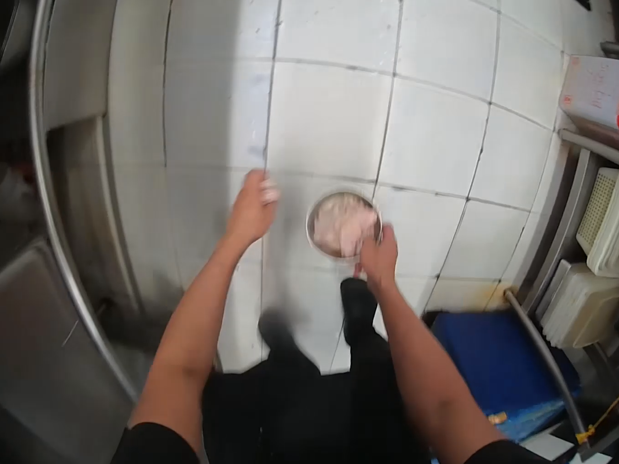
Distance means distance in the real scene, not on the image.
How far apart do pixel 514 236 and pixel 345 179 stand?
2.178ft

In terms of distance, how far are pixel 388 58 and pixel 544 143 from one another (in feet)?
1.960

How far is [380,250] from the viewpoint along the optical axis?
516 mm

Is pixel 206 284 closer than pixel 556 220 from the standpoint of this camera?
Yes

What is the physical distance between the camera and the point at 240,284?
3.097 feet

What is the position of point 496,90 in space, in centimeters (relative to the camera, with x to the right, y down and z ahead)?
(54.0, -40.7, 59.9)

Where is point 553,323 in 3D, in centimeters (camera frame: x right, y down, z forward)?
(83.3, 30.9, 64.4)

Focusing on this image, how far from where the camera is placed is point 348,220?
1.838 ft

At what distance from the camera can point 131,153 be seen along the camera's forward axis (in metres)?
0.708

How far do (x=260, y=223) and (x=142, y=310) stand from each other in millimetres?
837

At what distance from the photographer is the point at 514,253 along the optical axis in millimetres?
853

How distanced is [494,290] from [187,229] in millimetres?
1151

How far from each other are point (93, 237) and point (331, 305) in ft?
3.021

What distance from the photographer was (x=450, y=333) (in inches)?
34.05

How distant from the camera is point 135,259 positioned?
882mm

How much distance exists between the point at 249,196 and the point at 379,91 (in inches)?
16.67

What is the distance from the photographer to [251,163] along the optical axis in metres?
0.728

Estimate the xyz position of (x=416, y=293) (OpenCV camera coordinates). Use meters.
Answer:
(0.378, 0.215, 0.924)

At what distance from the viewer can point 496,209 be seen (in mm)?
776
